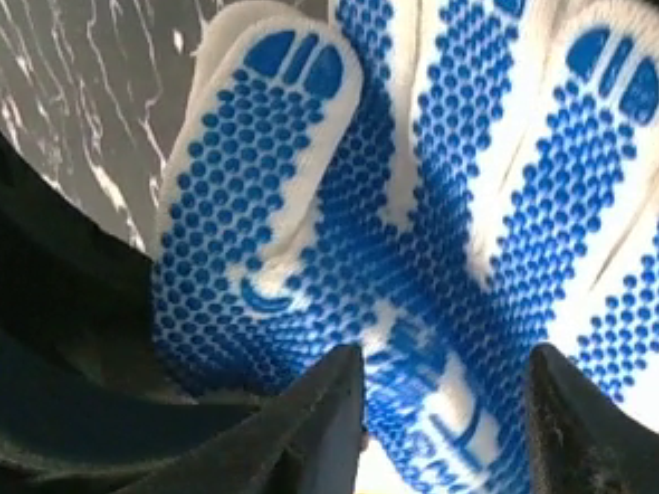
How far away does point [436, 215] sit from the point where this was shot? A rough figure will do. -> 0.20 m
Estimate the camera's range to point [7, 285]. A rough figure will do. -> 0.19 m
point [570, 267] further from lens than point [642, 461]
Yes or no? -> Yes
